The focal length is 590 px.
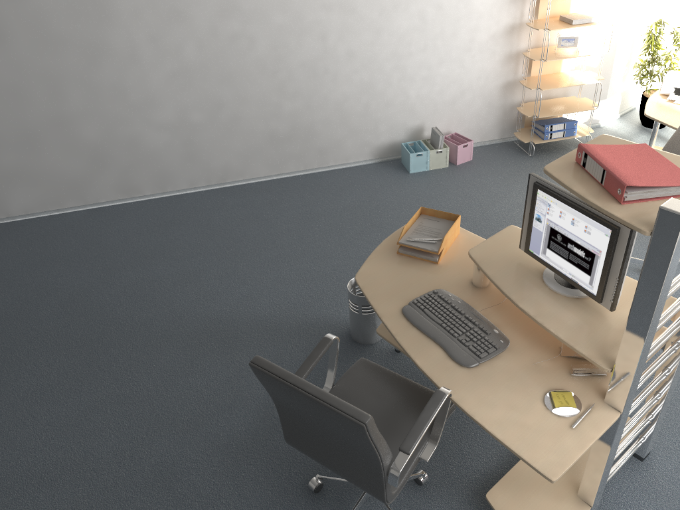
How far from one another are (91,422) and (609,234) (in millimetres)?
2733

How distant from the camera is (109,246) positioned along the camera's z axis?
15.2 ft

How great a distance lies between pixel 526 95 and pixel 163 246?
357 centimetres

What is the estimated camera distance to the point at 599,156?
202 centimetres

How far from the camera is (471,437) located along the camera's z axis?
2.95 meters

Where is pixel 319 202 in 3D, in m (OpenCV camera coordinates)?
(-0.18, -0.44, 4.99)

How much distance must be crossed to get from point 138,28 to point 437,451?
12.2 ft

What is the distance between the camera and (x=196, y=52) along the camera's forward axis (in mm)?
4669

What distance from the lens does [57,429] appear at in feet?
10.4

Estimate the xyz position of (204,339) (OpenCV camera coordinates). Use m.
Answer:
(-0.84, 0.53, 3.67)

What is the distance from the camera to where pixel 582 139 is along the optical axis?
566 cm

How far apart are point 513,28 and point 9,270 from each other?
458 cm

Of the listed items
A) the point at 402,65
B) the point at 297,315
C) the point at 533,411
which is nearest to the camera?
the point at 533,411

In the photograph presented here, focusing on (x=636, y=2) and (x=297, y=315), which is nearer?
(x=297, y=315)

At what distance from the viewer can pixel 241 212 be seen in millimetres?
4941

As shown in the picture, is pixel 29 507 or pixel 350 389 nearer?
pixel 350 389

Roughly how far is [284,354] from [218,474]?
0.85 meters

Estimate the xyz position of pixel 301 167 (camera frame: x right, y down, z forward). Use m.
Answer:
(-0.35, -0.81, 5.43)

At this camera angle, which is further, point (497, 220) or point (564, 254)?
point (497, 220)

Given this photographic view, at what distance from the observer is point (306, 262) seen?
4.28m

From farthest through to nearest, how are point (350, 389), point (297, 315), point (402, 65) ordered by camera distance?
point (402, 65) > point (297, 315) > point (350, 389)

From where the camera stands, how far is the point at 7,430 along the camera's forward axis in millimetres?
3176

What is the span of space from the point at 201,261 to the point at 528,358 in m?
2.72
